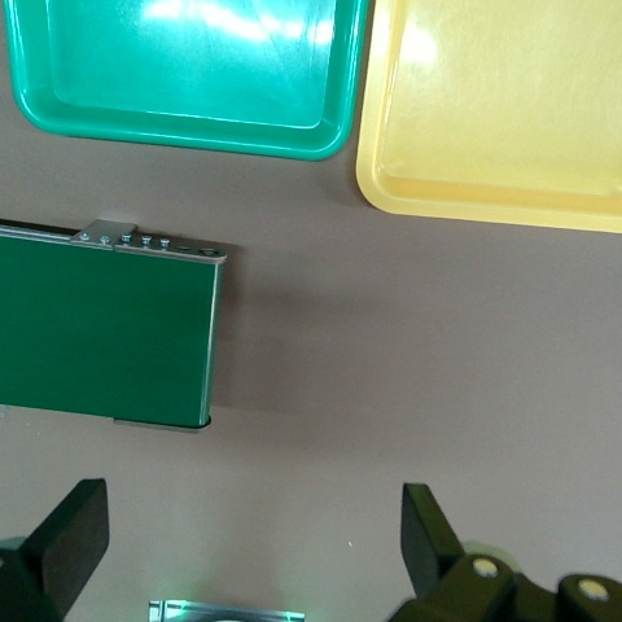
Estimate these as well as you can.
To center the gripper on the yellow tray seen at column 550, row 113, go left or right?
I'd say right.

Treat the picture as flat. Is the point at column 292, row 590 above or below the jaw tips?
In the picture, the point at column 292, row 590 is below the jaw tips.

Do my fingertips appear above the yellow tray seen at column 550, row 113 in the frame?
No.

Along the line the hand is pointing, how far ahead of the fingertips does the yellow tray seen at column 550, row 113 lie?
It's 25.0 centimetres.

